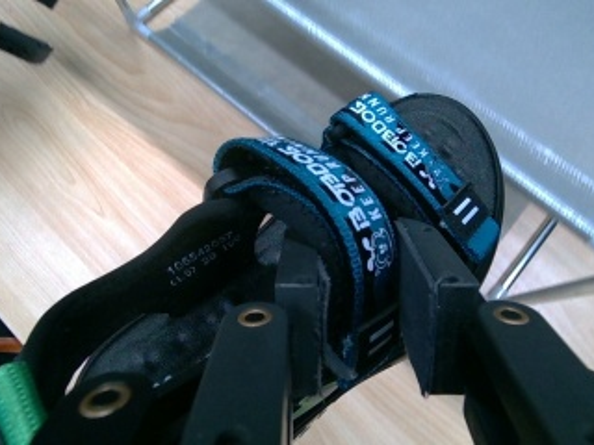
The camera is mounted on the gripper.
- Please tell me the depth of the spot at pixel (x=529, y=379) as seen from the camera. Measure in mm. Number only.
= 52
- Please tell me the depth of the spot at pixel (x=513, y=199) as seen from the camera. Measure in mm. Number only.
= 380
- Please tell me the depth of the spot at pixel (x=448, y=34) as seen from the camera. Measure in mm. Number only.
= 219
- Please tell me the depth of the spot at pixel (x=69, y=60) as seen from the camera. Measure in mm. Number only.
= 458
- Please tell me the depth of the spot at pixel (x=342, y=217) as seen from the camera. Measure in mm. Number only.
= 88
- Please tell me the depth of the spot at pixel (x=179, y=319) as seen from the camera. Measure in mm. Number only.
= 106
